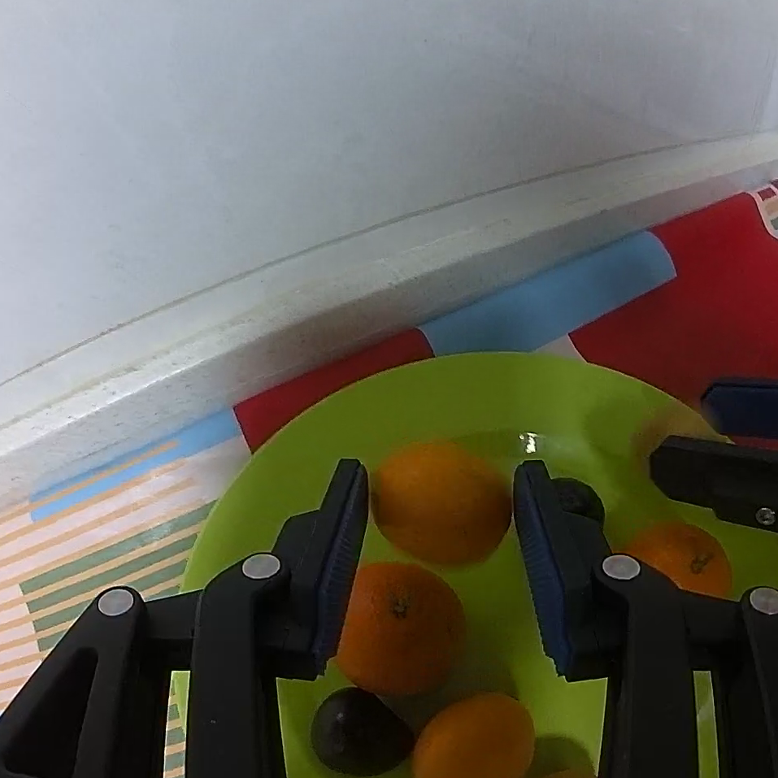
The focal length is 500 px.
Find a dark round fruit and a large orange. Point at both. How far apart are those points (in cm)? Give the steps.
Dark round fruit: at (358, 731), depth ≈ 10.4 cm
Large orange: at (443, 501), depth ≈ 10.6 cm
Difference across the image ≈ 7.3 cm
Depth difference = 10.6 − 10.4 = 0.2 cm
Straight-line distance = √(difference across the image² + depth difference²) = √(7.3² + 0.2²) = 7.3 cm
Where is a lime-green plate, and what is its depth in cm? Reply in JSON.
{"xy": [252, 503], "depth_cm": 15.8}
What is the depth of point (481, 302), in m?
0.230
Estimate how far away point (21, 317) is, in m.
0.130
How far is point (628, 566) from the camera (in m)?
0.076
